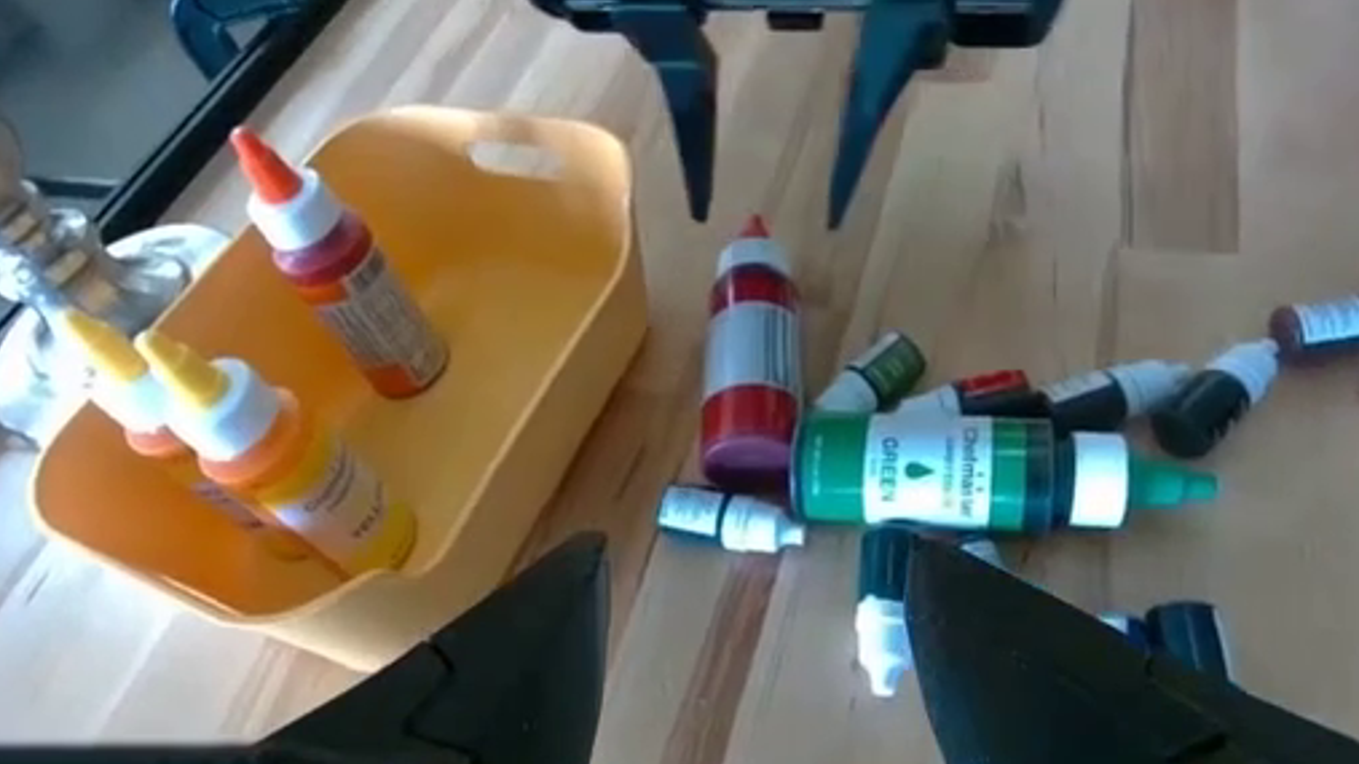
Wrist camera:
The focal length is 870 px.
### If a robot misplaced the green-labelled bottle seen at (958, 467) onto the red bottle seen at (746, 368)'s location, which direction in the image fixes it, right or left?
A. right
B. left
A.

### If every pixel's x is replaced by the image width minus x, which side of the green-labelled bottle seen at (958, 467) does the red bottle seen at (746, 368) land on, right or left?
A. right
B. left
A.

